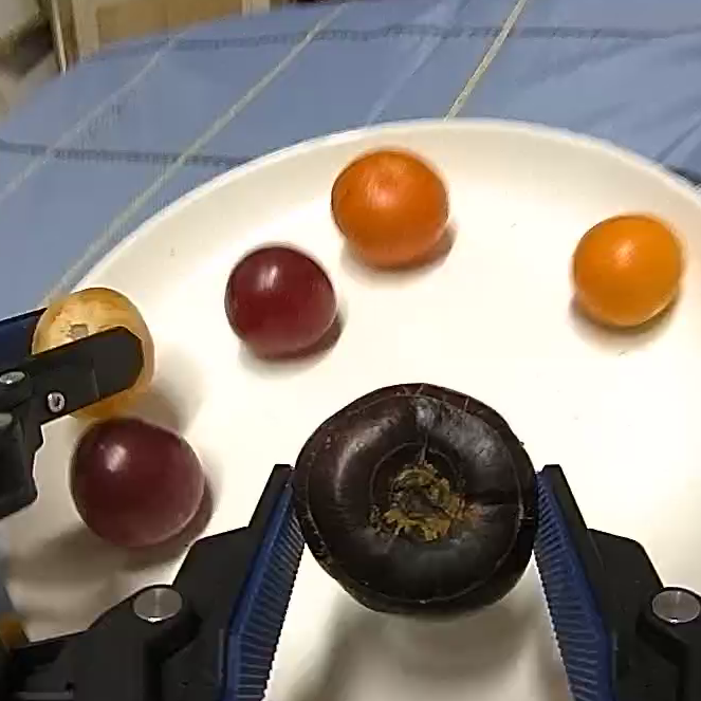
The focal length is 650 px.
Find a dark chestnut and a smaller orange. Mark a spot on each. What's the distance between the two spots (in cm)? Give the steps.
Dark chestnut: at (412, 486), depth ~ 11.0 cm
Smaller orange: at (629, 262), depth ~ 19.4 cm
Offset in the image plane ~ 8.1 cm
Depth offset = 19.4 - 11.0 = 8.4 cm
Straight-line distance = sqrt(offset in the image plane**2 + depth offset**2) = sqrt(8.1**2 + 8.4**2) = 11.7 cm
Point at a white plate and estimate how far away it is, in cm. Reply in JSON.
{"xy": [677, 429], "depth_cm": 18.1}
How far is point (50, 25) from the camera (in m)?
1.238
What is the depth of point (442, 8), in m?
0.462
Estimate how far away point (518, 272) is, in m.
0.241
